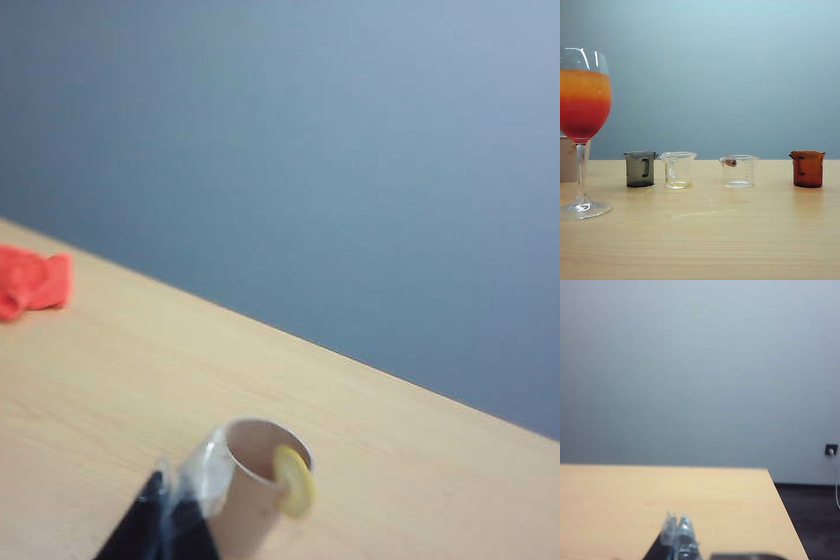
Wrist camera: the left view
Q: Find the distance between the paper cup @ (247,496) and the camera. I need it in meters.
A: About 0.400 m from the camera.
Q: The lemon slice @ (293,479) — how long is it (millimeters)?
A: I'd guess 52 mm.
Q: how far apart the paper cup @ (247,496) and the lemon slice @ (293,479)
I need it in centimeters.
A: They're about 3.9 cm apart.
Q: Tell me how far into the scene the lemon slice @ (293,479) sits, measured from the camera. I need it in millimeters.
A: Looks like 388 mm.
